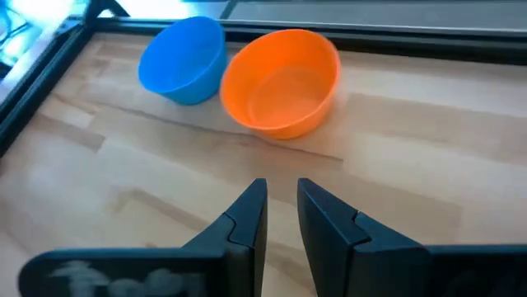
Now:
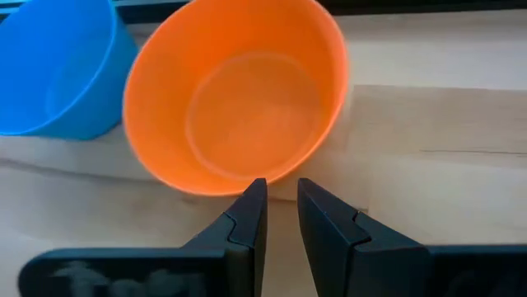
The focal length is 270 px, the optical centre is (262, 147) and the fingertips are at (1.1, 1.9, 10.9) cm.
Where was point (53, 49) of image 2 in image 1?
[182, 49]
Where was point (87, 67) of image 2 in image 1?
[198, 63]
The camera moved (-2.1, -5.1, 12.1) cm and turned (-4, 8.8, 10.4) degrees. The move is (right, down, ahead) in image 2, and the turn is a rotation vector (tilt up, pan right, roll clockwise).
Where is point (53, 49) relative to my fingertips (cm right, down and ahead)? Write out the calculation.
Same point in image 1: (182, 49)
Lens distortion: small
Corrected for the turn = (182, 49) rotated by (4, -8.8, -10.4) degrees = (111, 42)
Shift in x = 111 - 53 = 58 px
Pixels from centre = 111 - 262 = -151 px
Depth = (focal length · move right - pixels from centre · move ahead) / shift = (270 · (-2.1) - (-151) · 12.1) / 58 = (-567 - (-1827.1)) / 58 = 1260.1 / 58 = 21.7 cm
Right of the camera ≈ -17.1 cm
Down from the camera ≈ -8.0 cm
Offset = (right, down, depth) - fingertips = (-17.1, -8.0, 21.7) - (1.1, 1.9, 10.9) = (-18.2, -9.9, 10.8) cm
Is that point where the fingertips would close? no
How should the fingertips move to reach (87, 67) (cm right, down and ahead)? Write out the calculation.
Same point in image 1: (198, 63)
Lens distortion: small
Corrected for the turn = (198, 63) rotated by (4, -8.8, -10.4) degrees = (133, 55)
Shift in x = 133 - 87 = 46 px
Pixels from centre = 133 - 262 = -129 px
Depth = (focal length · move right - pixels from centre · move ahead) / shift = (270 · (-2.1) - (-129) · 12.1) / 46 = (-567 - (-1560.9)) / 46 = 993.9 / 46 = 21.6 cm
Right of the camera ≈ -14.2 cm
Down from the camera ≈ -6.5 cm
Offset = (right, down, depth) - fingertips = (-14.2, -6.5, 21.6) - (1.1, 1.9, 10.9) = (-15.3, -8.4, 10.7) cm
Is that point where the fingertips would close? no
